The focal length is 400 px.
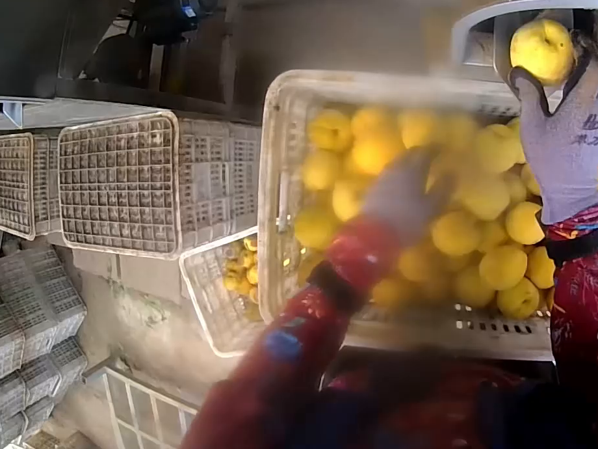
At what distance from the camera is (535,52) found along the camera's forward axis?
0.907ft

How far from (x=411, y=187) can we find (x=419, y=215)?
1.26 inches

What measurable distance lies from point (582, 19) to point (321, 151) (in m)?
0.414

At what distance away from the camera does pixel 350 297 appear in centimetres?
39.4

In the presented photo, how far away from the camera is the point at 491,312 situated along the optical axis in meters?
0.576

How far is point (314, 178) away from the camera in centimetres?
61.2

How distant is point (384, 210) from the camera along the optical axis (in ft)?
1.375

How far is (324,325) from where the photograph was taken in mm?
376

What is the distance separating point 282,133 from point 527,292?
42.4 cm

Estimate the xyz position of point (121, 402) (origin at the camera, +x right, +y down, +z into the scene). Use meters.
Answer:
(-1.231, 1.120, 2.251)

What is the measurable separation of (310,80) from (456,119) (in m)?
0.205

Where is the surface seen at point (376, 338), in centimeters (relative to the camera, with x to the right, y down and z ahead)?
(9.7, 15.1, 50.8)

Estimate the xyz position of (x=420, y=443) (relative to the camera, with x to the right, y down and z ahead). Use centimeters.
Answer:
(8.3, 17.1, 26.5)

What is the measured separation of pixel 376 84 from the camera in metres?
0.470

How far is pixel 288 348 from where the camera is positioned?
0.372 m

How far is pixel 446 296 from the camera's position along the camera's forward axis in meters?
0.594
